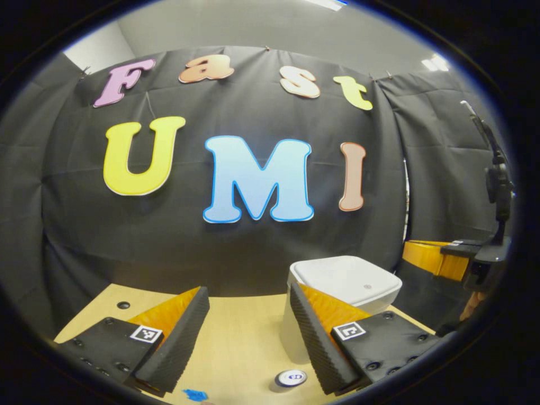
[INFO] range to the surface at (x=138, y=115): 19.3 in
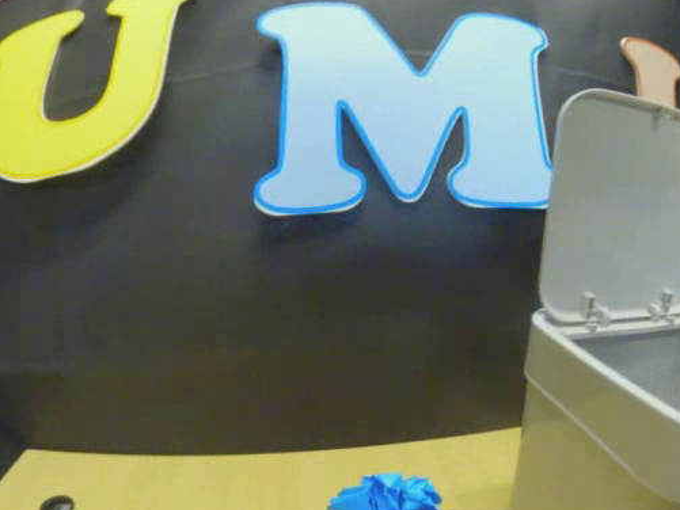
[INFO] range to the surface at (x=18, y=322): 19.4 in
